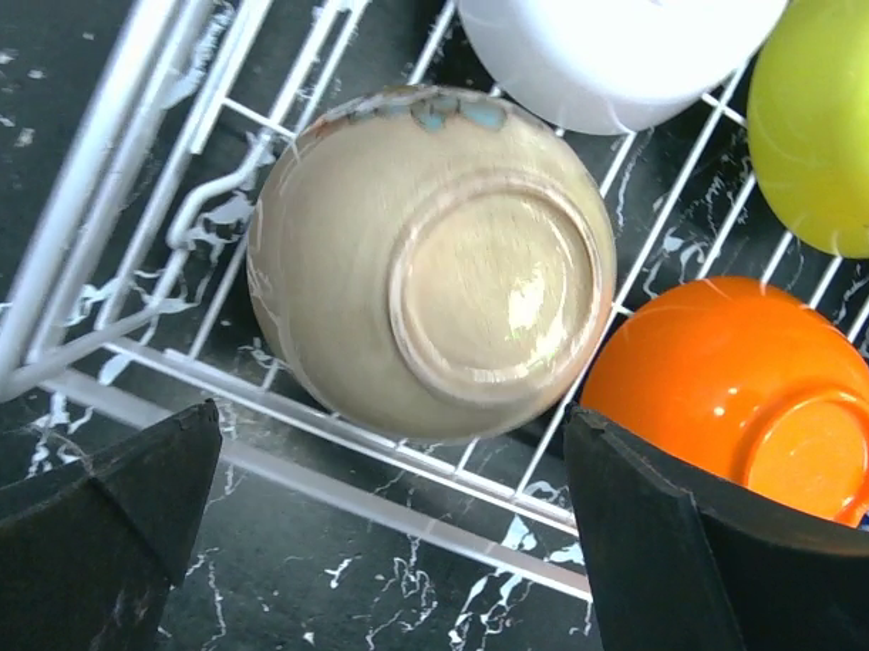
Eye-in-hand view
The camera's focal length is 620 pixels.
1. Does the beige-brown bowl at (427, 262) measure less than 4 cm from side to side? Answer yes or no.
No
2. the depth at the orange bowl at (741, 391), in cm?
20.0 cm
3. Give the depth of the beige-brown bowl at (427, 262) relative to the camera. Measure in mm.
140 mm
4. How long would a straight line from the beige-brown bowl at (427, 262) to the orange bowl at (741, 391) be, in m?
0.124 m
